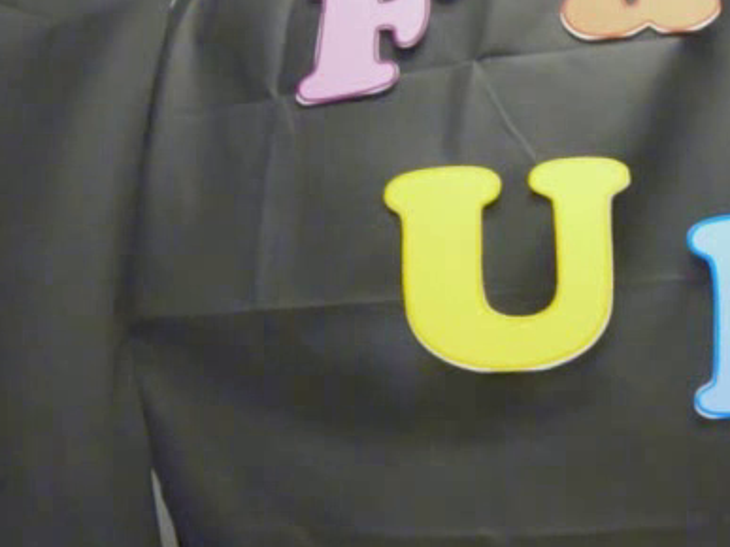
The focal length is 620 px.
Query: The spot at (638,242) further away than the spot at (359,300)?
Result: No
Query: Depth of the spot at (576,457) from the viewer (millimetres)?
Result: About 636 mm
Query: Do you think the spot at (659,344) or the spot at (314,0) is closer to the camera?
Result: The spot at (659,344)
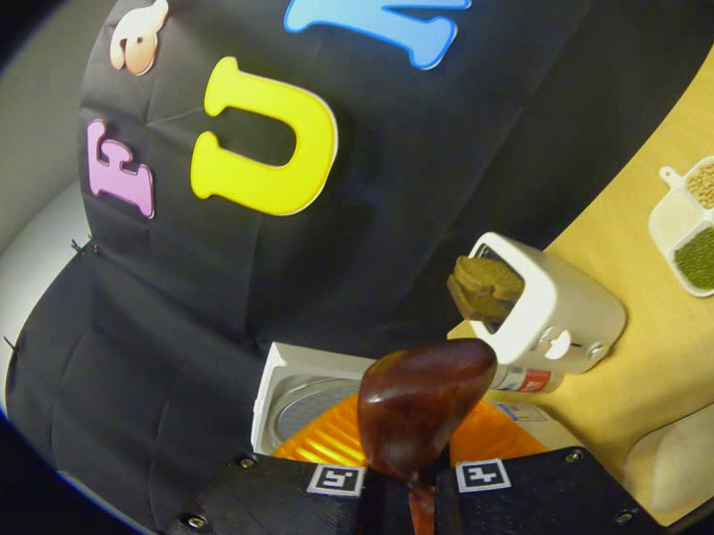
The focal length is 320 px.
Query: The spot at (152,224) further away than the spot at (419,467)?
Result: Yes
Query: Depth of the spot at (430,128) from the viewer (millimetres)?
Result: About 444 mm
Query: Do you think the spot at (392,299) or the spot at (463,260) is closer to the camera?
Result: The spot at (463,260)
